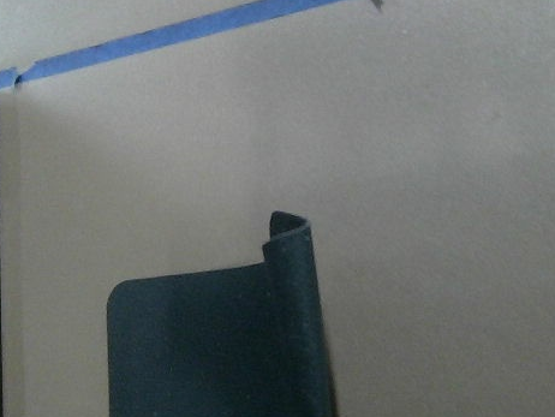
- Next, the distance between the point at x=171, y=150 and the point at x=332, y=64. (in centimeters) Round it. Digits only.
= 8
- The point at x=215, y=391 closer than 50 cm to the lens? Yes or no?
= Yes
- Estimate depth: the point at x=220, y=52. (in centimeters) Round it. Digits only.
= 23
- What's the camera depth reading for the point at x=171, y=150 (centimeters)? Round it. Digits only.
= 23
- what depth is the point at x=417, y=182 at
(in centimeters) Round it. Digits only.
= 20
